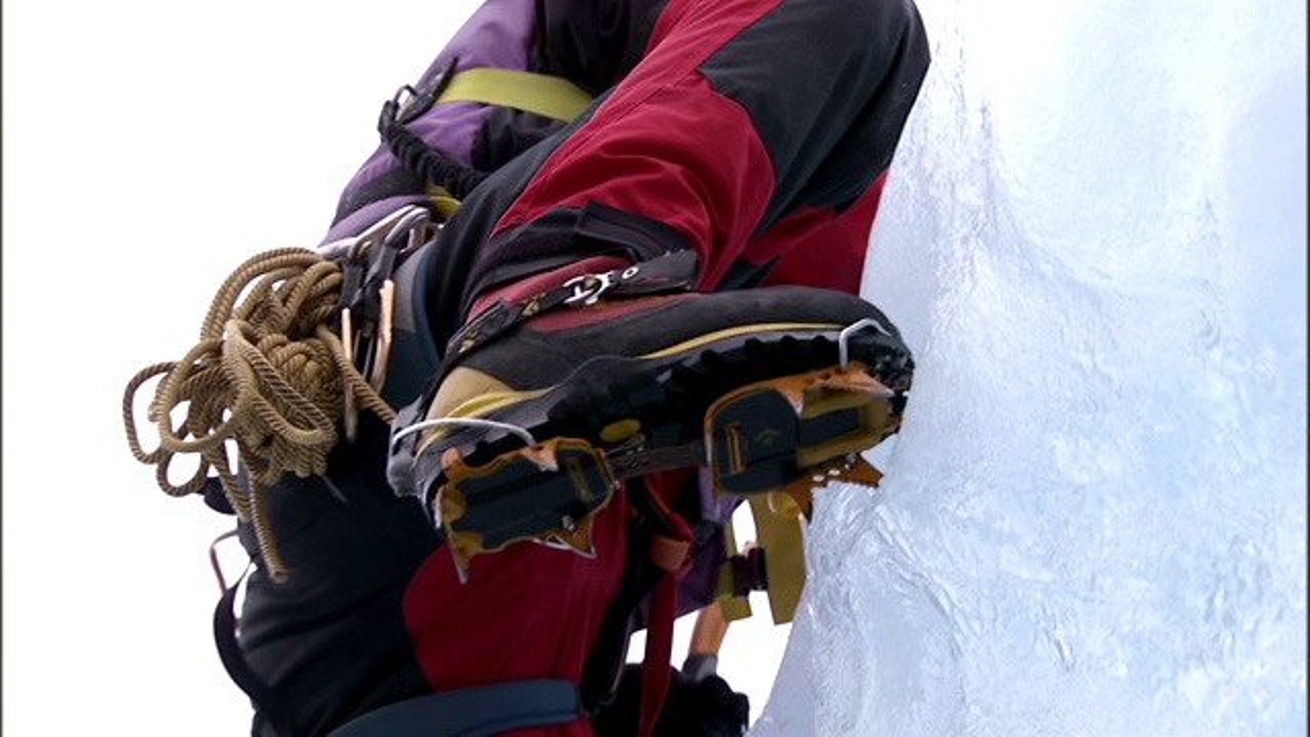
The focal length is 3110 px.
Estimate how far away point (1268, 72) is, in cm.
192.8
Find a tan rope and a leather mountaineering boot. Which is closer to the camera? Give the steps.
Tan rope: at (254, 387), depth ≈ 205.2 cm
Leather mountaineering boot: at (645, 402), depth ≈ 182.0 cm
Depths: 182.0 < 205.2
Answer: leather mountaineering boot
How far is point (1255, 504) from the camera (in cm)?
194.2
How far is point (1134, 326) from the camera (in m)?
2.071
